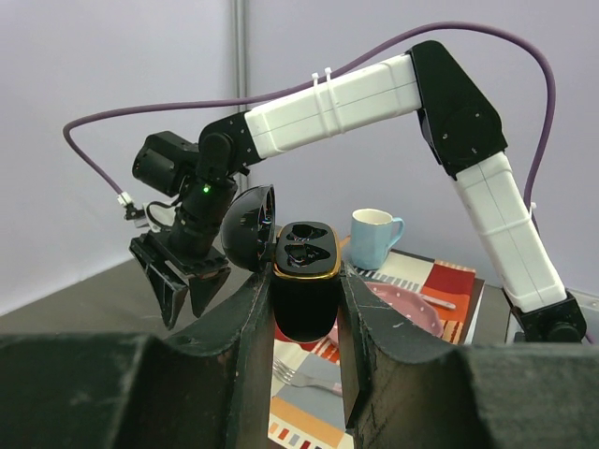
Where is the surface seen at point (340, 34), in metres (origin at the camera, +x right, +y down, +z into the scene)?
(0.078, -0.418, 0.795)

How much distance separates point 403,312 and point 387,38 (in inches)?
21.59

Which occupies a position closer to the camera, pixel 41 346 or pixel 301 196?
pixel 41 346

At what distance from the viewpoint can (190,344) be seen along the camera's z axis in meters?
0.07

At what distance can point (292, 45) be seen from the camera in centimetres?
86.1

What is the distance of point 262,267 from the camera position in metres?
0.12

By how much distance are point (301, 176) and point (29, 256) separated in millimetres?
603

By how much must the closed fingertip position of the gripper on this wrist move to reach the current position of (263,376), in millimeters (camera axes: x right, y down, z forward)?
(-12, 23, -49)

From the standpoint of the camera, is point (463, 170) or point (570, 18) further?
point (570, 18)

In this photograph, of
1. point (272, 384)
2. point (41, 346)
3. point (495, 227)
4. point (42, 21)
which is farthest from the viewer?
point (42, 21)

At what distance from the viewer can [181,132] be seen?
2.791ft

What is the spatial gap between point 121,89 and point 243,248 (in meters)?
0.73

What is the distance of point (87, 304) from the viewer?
62.2cm

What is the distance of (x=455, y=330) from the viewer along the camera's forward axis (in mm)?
584

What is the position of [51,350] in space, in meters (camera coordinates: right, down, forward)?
(-0.023, 0.012, 0.033)

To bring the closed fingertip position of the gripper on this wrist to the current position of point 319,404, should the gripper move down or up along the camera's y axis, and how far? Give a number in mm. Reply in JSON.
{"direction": "down", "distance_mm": 204}

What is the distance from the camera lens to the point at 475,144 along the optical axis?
0.35 m

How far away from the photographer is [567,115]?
63.5 cm

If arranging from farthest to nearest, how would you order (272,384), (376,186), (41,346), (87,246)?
1. (376,186)
2. (87,246)
3. (272,384)
4. (41,346)

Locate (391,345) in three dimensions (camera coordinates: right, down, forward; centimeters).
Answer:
(1.7, 2.3, 7.0)

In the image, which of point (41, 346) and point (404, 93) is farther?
point (404, 93)

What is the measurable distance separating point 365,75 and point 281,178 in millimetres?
644

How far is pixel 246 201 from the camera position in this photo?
12.4 centimetres

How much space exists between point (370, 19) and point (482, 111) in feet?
1.73

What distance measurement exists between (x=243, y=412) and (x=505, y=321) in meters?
0.67

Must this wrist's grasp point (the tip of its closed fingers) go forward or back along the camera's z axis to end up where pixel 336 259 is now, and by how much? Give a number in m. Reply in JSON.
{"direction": "back", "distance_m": 0.027}

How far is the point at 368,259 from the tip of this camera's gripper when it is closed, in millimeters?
617
